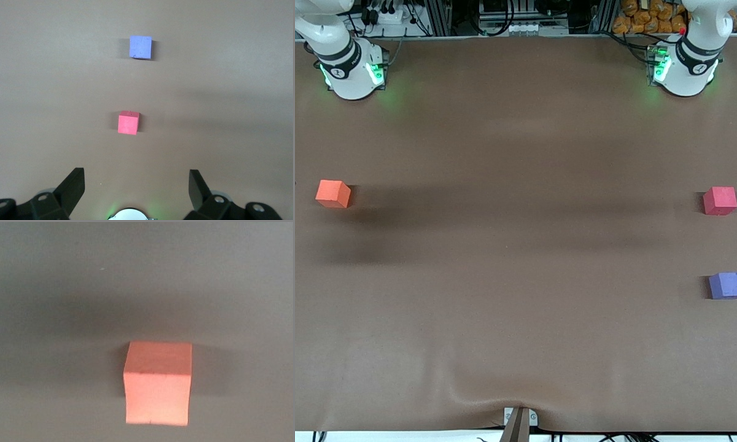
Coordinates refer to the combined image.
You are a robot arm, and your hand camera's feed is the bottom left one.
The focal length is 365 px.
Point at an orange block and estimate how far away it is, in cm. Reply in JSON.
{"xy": [159, 384], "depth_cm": 33.1}
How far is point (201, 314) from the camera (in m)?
0.350
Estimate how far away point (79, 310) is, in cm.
34.8
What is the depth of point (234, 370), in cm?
38.7
